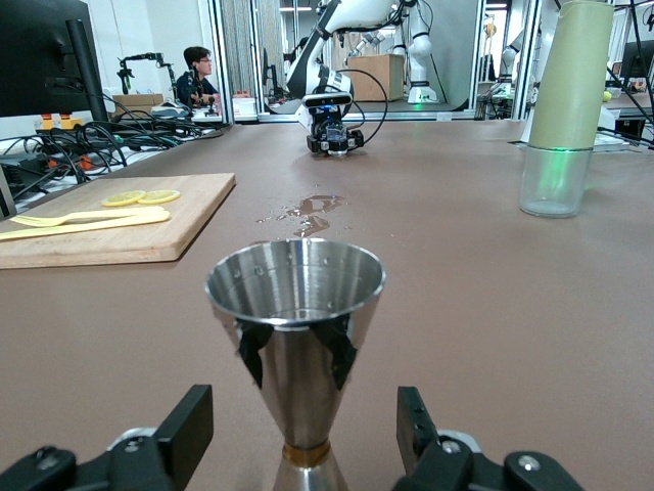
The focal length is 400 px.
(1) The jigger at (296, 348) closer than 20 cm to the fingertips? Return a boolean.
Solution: True
